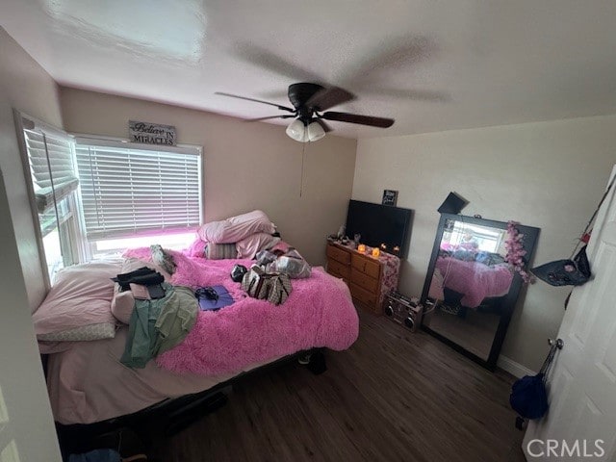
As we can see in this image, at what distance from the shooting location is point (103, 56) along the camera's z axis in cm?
146

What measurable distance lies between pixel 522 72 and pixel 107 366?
2.76 meters

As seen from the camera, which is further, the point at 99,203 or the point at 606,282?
the point at 99,203

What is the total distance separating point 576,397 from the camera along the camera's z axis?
124cm

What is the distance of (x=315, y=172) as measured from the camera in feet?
12.0

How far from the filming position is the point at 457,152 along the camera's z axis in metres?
2.64

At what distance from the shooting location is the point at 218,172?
2982 millimetres

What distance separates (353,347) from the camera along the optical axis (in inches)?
98.0

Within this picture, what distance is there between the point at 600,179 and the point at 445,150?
125 centimetres

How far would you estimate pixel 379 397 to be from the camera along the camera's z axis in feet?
6.35

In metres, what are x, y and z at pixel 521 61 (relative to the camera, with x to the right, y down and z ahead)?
(1.06, -0.85, 1.19)

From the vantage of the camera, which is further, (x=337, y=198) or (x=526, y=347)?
(x=337, y=198)

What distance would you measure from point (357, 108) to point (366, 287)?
2.24 m

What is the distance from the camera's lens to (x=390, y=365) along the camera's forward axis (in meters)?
2.29

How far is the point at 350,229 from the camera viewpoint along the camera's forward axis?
3908 millimetres

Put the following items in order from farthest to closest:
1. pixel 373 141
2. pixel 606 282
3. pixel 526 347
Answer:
pixel 373 141, pixel 526 347, pixel 606 282

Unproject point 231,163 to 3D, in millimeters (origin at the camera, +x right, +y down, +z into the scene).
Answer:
(-973, -863, 3035)

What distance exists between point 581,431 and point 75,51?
134 inches

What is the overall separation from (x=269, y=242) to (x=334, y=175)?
5.28 ft

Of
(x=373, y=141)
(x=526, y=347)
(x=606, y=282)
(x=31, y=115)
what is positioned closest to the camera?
(x=606, y=282)

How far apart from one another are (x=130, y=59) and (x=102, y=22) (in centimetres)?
42

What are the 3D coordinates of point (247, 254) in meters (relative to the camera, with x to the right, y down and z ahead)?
(-0.71, 0.28, 2.81)
